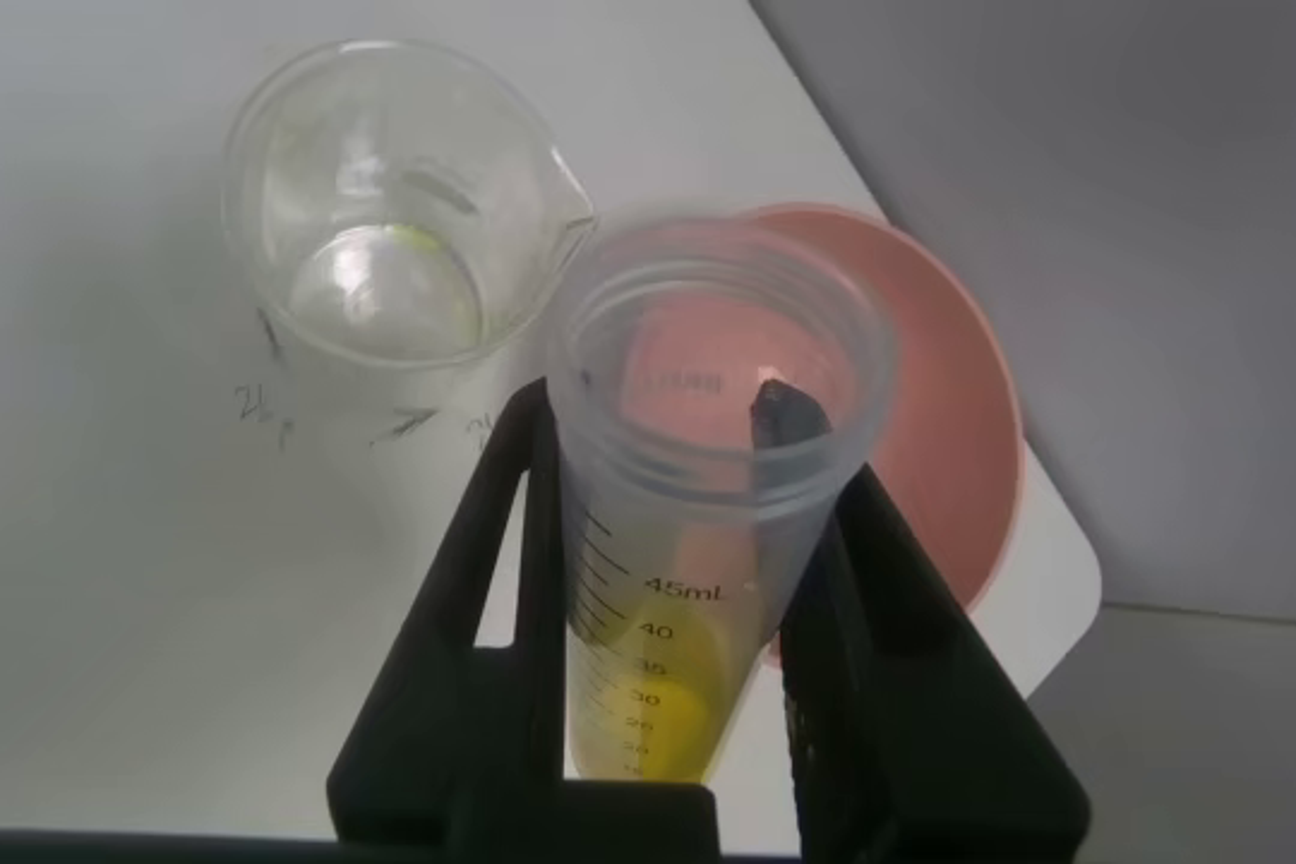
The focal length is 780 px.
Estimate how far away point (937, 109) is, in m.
0.301
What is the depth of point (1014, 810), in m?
0.063
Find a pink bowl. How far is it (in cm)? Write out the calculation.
Location: (949, 454)
Edges: (837, 207), (1005, 544)
Size in the image = √((1005 - 837)² + (544 - 207)²) = 377 px
Real size ≈ 12.8 cm
Distance from the camera = focal length · real size / size in the image = 780 · 12.8 / 377 = 26.5 cm
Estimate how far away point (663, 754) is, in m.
0.121
